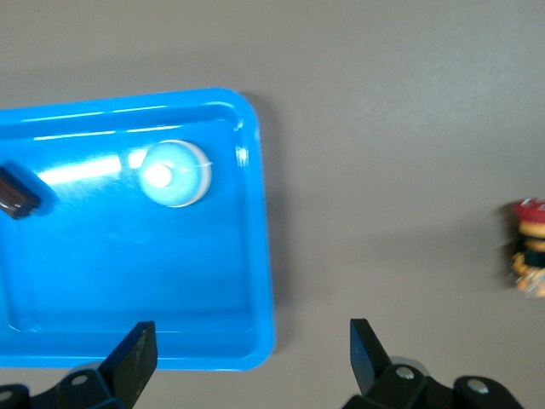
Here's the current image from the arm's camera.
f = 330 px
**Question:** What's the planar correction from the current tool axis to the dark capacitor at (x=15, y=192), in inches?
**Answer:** Move 9.7 inches to the left and 2.1 inches up.

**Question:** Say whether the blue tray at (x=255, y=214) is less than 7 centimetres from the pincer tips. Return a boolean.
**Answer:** False

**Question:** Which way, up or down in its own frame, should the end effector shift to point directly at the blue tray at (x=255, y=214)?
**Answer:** To aim directly at the blue tray at (x=255, y=214), the end effector must shift, in its own frame, up.

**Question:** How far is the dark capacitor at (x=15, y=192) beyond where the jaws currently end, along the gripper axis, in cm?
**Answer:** Estimated 17.1 centimetres.

